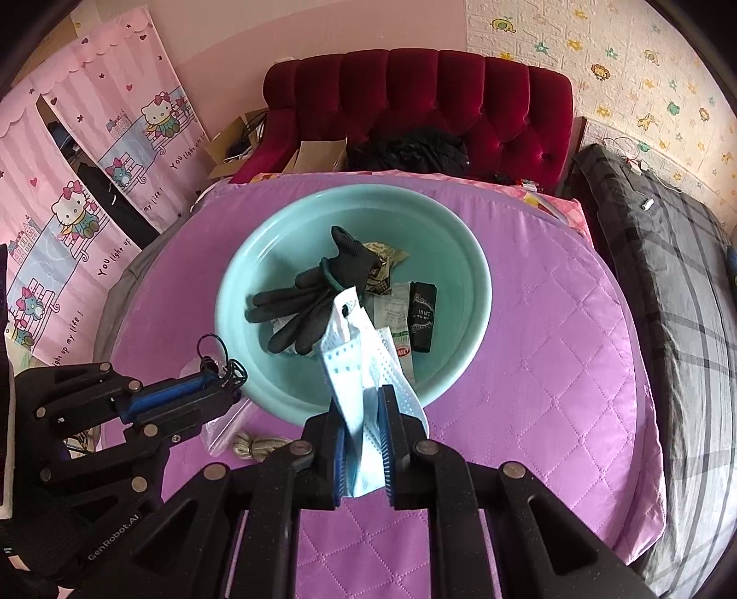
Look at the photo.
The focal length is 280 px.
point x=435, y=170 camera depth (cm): 80.3
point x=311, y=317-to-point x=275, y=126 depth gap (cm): 66.8
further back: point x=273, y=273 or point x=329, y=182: point x=329, y=182
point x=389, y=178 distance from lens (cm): 44.8
